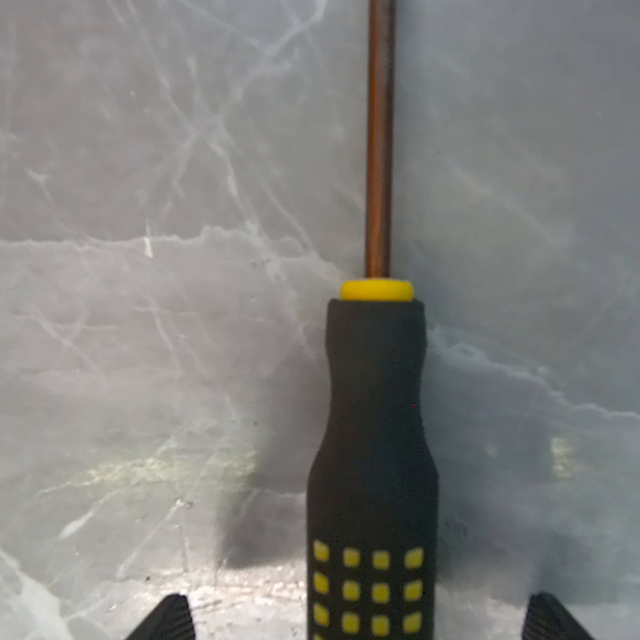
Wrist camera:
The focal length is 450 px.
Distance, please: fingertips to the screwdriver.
1.4in
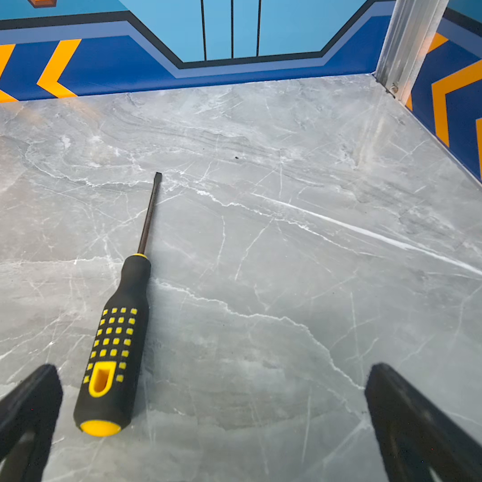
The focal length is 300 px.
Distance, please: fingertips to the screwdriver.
2.9in
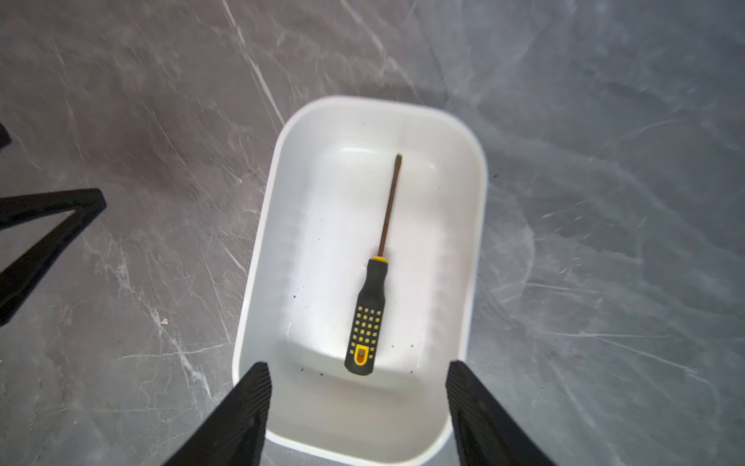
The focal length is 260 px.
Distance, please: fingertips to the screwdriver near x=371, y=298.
5.4in
